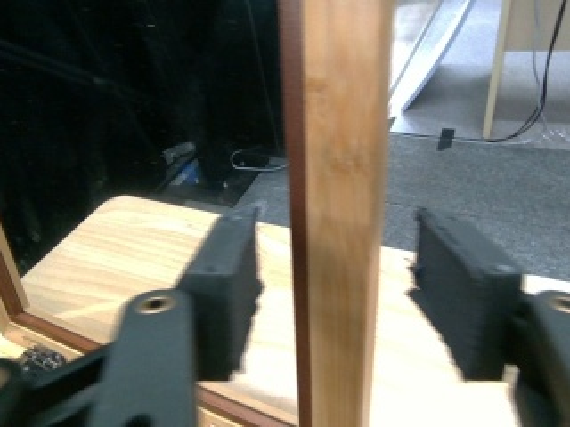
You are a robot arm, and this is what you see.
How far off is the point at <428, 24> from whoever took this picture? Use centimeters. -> 212.6 cm
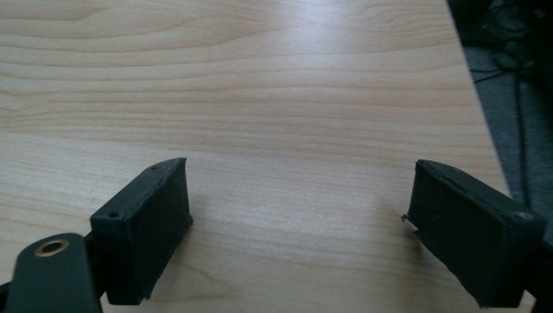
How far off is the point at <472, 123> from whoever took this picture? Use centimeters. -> 12.8 cm
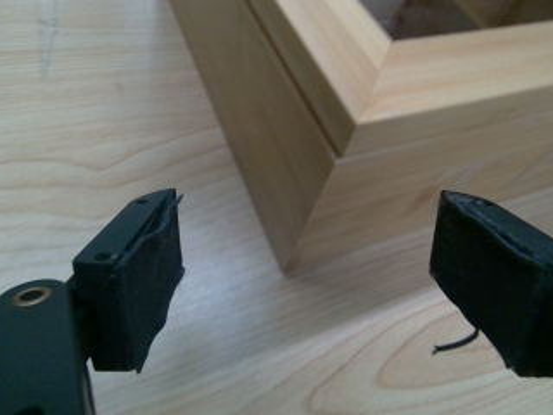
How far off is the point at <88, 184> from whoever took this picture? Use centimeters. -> 16.0 cm
